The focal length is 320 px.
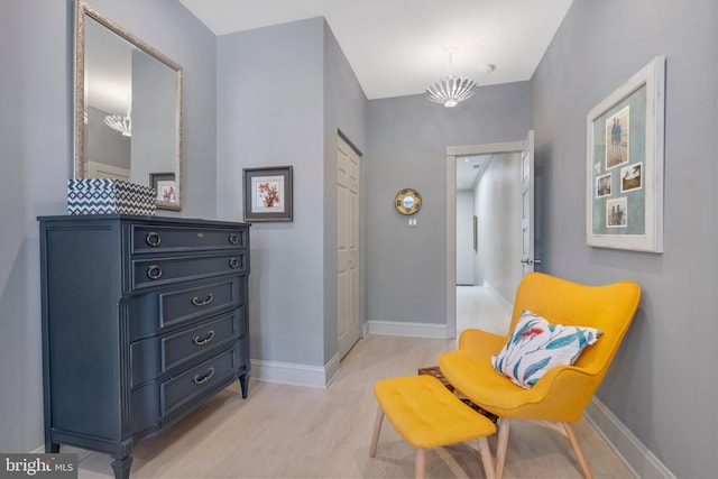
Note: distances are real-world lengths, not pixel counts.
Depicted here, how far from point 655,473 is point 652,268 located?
2.93 feet

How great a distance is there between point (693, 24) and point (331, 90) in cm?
208

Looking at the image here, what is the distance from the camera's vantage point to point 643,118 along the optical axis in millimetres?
1494

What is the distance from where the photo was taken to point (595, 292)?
65.1 inches

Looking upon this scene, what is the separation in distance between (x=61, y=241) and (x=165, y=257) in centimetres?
43

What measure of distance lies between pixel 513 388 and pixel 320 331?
138 centimetres

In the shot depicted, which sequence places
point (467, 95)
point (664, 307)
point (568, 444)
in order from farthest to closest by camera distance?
point (467, 95) → point (568, 444) → point (664, 307)

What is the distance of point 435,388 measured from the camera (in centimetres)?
163

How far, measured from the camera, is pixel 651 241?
142 centimetres

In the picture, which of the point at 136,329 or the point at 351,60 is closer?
the point at 136,329

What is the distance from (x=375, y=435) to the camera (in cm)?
165

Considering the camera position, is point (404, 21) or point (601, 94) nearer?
point (601, 94)

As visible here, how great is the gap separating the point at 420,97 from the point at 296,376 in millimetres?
3177

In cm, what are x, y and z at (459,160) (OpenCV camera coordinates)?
(188, -147, 605)

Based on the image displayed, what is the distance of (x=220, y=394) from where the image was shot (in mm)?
2344

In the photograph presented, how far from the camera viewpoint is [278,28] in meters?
2.52

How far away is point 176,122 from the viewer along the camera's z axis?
2.27 metres

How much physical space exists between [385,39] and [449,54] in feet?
2.06

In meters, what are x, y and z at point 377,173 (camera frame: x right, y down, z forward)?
(0.22, -0.79, 3.85)

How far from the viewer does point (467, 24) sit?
8.23 feet

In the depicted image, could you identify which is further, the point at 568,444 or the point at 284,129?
the point at 284,129

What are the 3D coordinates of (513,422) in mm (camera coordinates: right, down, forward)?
(958, 1136, 2004)

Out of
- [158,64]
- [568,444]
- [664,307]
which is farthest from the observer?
[158,64]
